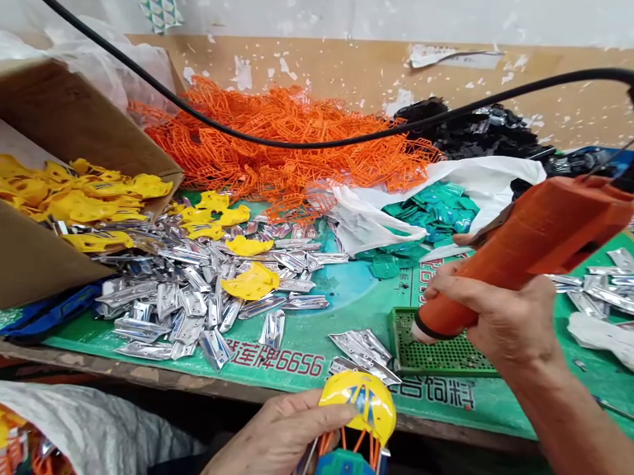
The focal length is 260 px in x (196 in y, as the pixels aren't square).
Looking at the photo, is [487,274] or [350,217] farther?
[350,217]

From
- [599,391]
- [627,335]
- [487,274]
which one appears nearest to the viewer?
[487,274]

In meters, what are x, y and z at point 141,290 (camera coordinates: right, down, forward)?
(-0.225, 0.092, 0.364)

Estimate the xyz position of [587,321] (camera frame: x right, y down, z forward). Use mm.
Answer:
(336, 138, 285)

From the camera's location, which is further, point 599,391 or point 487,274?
point 599,391

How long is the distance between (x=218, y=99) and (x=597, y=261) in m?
0.868

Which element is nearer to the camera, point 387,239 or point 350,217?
point 387,239

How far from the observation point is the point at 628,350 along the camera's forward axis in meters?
0.256

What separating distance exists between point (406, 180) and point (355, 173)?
10.5 cm

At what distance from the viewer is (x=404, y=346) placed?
0.282 meters

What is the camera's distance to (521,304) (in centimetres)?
14.5

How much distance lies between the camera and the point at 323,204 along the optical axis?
0.492 metres

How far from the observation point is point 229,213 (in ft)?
1.732

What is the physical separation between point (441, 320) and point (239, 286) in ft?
0.844

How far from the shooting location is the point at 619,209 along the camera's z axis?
10.5 cm

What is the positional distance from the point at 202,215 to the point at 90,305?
253 mm

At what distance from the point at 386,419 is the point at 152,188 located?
55.6cm

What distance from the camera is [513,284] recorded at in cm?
15.3

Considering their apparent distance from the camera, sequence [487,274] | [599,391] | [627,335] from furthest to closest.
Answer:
[627,335] → [599,391] → [487,274]

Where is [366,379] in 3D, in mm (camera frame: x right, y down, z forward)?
(46, 171, 229)

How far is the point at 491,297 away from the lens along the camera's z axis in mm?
149

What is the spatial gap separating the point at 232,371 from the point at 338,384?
12.5 cm

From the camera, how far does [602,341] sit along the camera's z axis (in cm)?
26.7
